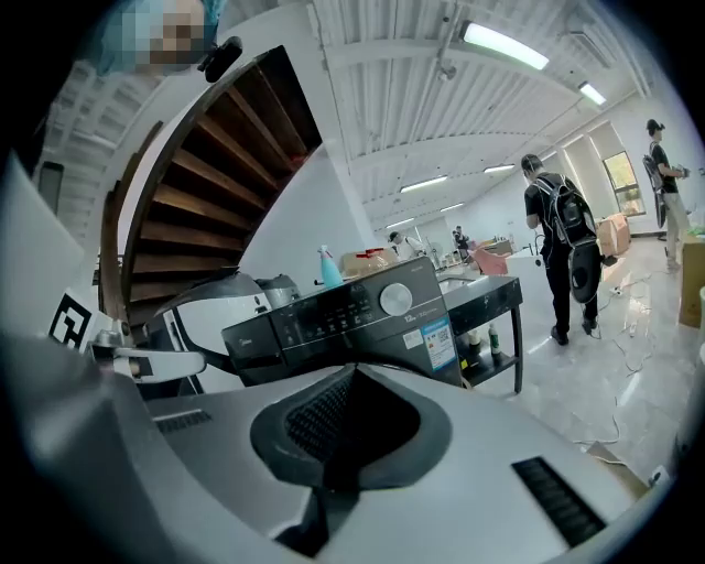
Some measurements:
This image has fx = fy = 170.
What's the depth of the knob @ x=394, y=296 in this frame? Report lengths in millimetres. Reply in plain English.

Close to 319 millimeters.

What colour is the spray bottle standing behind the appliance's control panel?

Light blue or turquoise.

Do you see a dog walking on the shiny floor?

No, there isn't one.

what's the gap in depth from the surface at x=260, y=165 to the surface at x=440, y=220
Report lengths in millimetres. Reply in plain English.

Close to 4556 millimeters.

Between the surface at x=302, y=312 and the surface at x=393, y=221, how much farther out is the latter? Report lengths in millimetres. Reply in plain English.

The surface at x=393, y=221 is 5044 millimeters farther back.

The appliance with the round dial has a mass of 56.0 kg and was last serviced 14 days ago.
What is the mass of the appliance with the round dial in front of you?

Its mass is 56.0 kg.

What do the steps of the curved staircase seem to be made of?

Wood.

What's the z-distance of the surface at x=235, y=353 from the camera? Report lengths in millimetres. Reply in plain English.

The depth is 385 millimeters.

